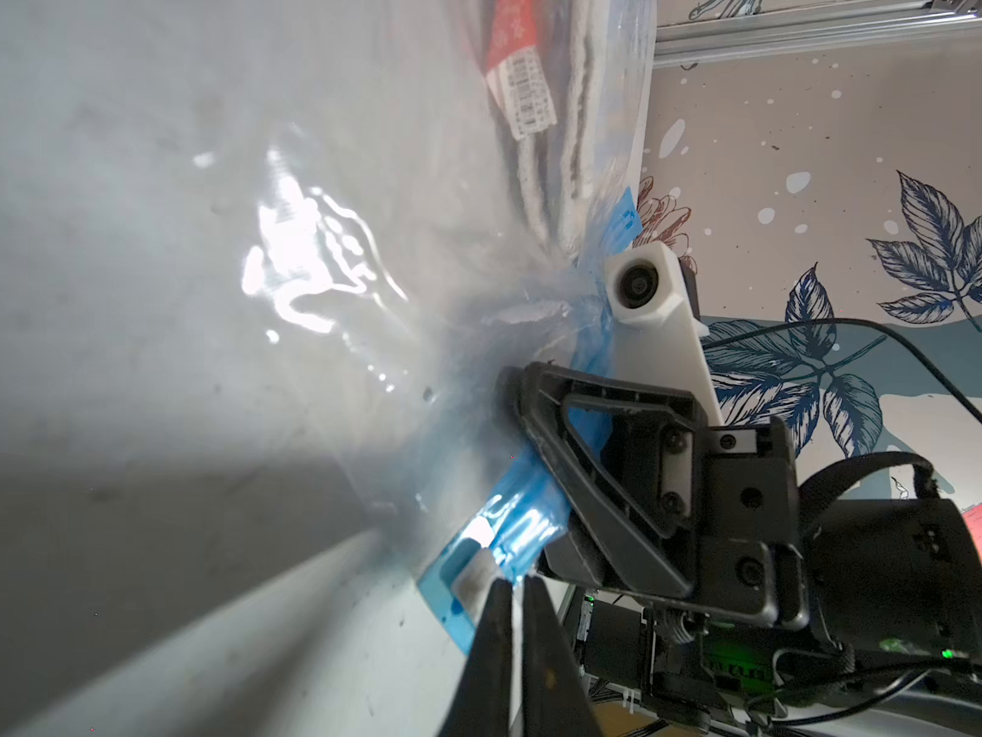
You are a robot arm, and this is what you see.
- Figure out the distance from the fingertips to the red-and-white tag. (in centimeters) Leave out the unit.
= 12.3
